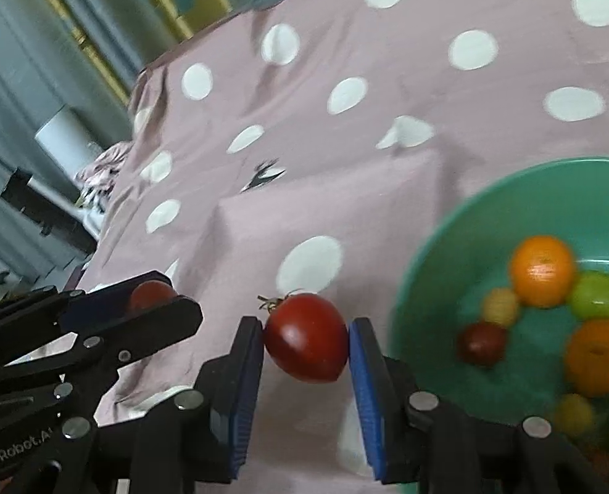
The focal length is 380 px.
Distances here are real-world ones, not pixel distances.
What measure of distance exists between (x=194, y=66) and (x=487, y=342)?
684mm

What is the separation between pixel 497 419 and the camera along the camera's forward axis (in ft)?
0.585

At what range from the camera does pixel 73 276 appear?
65.81 inches

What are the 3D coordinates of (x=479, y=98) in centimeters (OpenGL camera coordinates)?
(20.5, 17.3, -38.6)

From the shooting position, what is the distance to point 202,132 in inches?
27.09

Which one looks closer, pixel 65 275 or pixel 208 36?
pixel 208 36

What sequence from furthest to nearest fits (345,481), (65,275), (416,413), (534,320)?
(65,275), (534,320), (345,481), (416,413)

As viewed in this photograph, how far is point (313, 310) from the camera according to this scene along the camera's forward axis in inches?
4.62

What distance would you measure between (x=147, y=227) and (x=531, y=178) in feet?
1.817

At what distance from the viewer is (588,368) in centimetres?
14.2

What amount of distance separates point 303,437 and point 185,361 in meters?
0.164

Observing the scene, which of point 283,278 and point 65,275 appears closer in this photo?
point 283,278

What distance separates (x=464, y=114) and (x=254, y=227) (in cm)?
27.3

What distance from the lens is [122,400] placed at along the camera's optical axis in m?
0.309

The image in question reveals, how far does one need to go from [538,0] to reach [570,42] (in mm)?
80

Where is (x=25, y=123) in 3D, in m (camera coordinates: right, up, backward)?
(-1.189, 0.511, -1.222)

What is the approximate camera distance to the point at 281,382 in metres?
0.280

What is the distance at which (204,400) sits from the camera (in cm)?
7.8

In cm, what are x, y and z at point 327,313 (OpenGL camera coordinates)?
(0.7, -2.1, -11.8)

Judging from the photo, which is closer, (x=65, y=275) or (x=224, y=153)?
(x=224, y=153)

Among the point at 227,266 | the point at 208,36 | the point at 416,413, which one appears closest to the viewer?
the point at 416,413

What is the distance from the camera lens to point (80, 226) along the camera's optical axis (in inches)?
55.29

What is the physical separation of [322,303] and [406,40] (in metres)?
0.507
